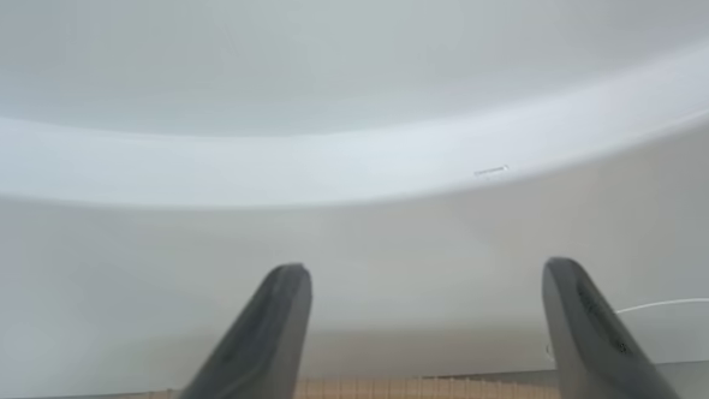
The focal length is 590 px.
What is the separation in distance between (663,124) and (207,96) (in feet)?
0.493

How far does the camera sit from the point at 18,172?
0.212 metres

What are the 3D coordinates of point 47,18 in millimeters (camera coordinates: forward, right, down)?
(180, -86, -51)

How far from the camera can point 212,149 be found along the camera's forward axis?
0.210 meters

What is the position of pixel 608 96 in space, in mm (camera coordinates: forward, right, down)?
(181, 82, -33)

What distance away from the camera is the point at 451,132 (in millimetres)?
197

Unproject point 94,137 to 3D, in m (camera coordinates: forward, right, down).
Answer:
(0.209, -0.085, -0.020)

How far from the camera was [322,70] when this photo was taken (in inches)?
7.49

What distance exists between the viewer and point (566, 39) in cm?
17.0

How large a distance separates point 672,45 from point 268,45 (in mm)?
122

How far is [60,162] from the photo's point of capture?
8.37 inches

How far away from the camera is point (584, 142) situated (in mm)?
192

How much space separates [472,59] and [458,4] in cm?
1.8

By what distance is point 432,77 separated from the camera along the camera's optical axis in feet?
0.611

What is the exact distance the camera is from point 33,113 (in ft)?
0.669
